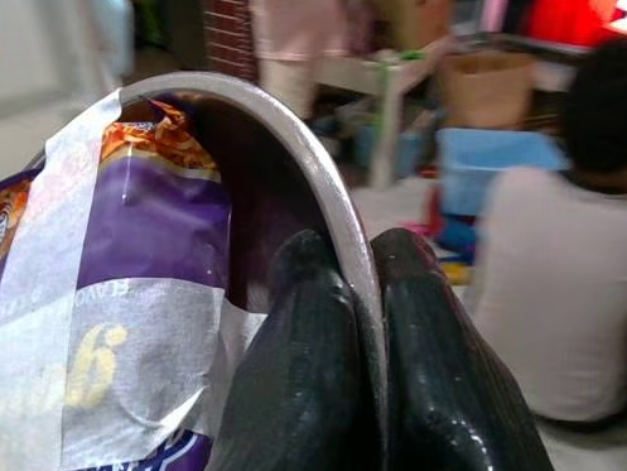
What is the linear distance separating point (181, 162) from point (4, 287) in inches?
2.04

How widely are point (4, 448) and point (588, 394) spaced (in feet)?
3.069

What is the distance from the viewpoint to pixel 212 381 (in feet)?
0.337

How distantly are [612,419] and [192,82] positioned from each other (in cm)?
101.0

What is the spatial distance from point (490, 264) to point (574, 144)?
245 millimetres

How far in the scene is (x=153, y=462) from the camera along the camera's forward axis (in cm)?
9.4

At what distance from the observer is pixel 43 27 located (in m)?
0.587

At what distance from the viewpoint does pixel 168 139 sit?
0.400ft

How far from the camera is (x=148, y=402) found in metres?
0.097

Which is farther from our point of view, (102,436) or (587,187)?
(587,187)

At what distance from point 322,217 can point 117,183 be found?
0.048 m

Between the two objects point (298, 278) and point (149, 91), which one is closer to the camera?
point (298, 278)

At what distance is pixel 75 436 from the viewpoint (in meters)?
0.096

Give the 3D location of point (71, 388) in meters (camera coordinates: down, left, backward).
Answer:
(0.030, 0.047, -0.100)

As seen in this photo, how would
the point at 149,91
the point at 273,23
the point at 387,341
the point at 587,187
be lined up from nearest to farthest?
the point at 387,341 < the point at 149,91 < the point at 587,187 < the point at 273,23

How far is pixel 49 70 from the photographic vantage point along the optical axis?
61.7cm

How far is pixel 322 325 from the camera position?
0.065 metres

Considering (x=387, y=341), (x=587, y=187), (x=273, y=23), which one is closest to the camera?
(x=387, y=341)

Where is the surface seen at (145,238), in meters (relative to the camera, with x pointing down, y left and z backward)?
(0.001, 0.036, -0.112)

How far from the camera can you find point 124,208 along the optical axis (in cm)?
11.4

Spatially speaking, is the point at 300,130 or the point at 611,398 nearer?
the point at 300,130

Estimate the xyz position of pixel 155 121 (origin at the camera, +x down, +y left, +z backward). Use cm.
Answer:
(-2.8, 3.8, -12.5)

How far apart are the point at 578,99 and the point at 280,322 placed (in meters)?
0.843
